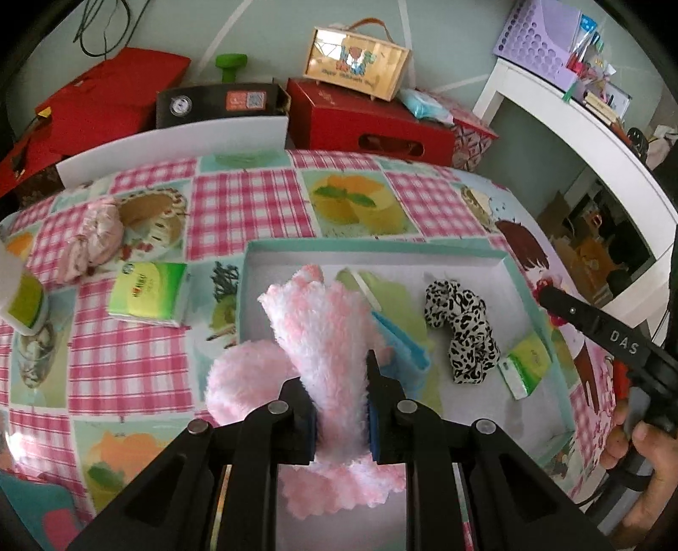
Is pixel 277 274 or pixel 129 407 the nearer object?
pixel 129 407

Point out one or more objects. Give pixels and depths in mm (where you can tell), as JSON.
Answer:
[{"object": "fluffy pink-and-white cloth", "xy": [321, 335], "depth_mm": 104}, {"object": "checked tablecloth", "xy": [237, 212], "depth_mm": 236}, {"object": "leopard scrunchie", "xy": [462, 326], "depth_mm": 183}, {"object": "green tissue packet", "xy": [148, 293], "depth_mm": 152}, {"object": "white tray", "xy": [377, 253], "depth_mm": 227}, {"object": "pink scrunchie", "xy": [95, 242]}]

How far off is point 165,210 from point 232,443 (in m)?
0.248

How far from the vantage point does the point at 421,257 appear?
24.3 centimetres

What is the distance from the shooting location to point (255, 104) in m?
0.290

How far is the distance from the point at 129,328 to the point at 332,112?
412 mm

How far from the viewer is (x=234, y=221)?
23.0 centimetres

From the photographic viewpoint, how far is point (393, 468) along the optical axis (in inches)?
3.93

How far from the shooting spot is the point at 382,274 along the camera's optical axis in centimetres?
23.2

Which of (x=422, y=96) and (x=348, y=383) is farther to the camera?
(x=422, y=96)

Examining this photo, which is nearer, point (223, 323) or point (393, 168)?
point (223, 323)

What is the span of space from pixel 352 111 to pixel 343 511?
0.511 meters

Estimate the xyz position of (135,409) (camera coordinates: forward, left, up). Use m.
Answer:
(0.127, 0.141, -0.082)

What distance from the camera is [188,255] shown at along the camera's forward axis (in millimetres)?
200

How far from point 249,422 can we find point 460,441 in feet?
0.215

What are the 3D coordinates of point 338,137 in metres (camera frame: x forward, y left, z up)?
(0.387, 0.000, 0.263)

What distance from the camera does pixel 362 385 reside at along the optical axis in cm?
9.6

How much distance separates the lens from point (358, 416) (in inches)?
3.43
